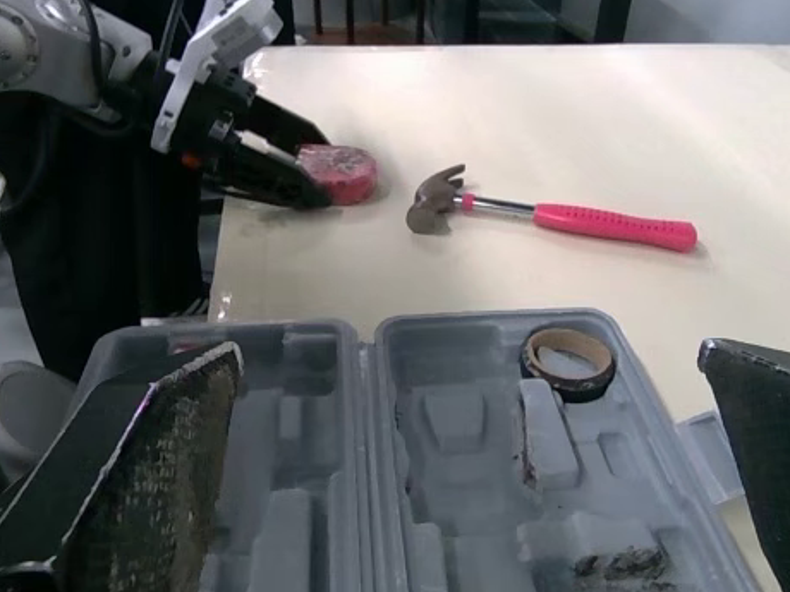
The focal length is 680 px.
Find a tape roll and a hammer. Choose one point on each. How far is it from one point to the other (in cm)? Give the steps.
Tape roll: at (576, 390), depth ≈ 29.5 cm
Hammer: at (438, 194), depth ≈ 43.6 cm
Gap across the image ≈ 12.5 cm
Depth gap = 43.6 - 29.5 = 14.1 cm
Distance = sqrt(gap across the image^2 + depth gap^2) = sqrt(12.5^2 + 14.1^2) = 18.8 cm
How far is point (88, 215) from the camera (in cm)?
78.2
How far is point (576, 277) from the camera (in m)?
0.396
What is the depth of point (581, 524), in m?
0.246
